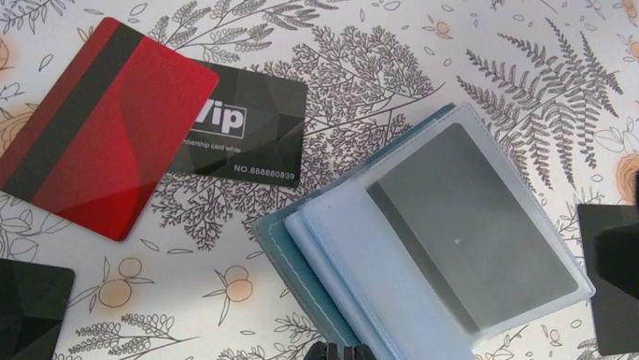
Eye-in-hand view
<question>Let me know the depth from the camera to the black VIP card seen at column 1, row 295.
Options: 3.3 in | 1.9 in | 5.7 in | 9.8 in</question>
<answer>5.7 in</answer>
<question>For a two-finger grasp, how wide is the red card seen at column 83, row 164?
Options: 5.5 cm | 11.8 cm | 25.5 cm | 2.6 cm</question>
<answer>5.5 cm</answer>
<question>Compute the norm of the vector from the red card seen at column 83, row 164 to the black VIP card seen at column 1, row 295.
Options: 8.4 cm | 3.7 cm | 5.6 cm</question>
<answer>5.6 cm</answer>
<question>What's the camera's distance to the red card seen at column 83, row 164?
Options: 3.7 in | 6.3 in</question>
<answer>6.3 in</answer>
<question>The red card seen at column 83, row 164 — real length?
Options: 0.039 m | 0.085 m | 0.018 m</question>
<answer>0.085 m</answer>
